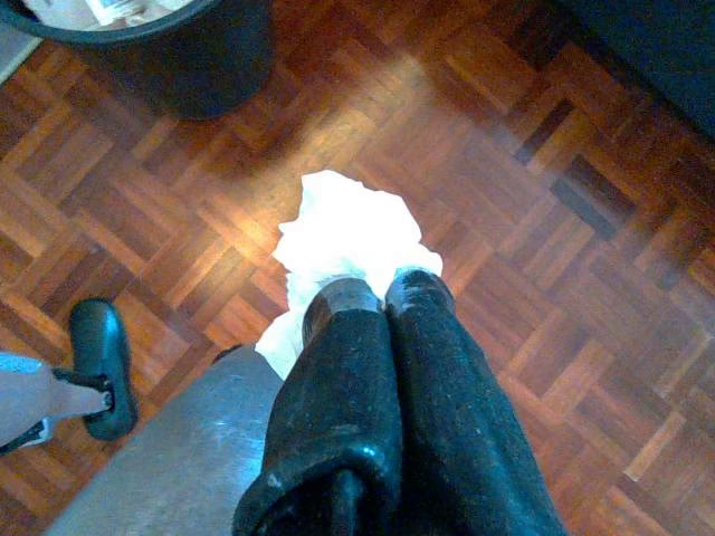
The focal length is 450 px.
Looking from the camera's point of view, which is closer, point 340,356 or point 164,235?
point 340,356

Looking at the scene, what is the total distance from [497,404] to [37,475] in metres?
0.850

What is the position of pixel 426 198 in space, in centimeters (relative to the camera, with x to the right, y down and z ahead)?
(10.8, -10.2, 67.6)

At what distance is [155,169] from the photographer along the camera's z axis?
0.660 metres

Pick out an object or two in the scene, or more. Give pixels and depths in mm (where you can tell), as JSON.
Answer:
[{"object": "crumpled white paper wad", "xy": [345, 230], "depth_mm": 101}, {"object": "black waste bin", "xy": [189, 55]}]

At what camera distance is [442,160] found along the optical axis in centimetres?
67.6

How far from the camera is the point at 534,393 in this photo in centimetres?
69.0

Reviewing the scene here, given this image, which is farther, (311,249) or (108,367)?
(108,367)

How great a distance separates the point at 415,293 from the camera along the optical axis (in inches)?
3.22

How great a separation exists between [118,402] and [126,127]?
1.304ft

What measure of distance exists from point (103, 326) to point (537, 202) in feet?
2.192

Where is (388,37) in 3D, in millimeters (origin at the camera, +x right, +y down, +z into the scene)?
(51, -343, 666)

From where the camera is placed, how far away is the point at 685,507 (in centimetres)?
70.8

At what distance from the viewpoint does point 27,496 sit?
0.677 metres

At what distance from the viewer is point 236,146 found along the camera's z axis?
660 mm

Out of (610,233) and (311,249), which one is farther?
(610,233)

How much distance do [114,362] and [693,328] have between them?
88.6 centimetres

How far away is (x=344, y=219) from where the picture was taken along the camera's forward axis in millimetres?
103
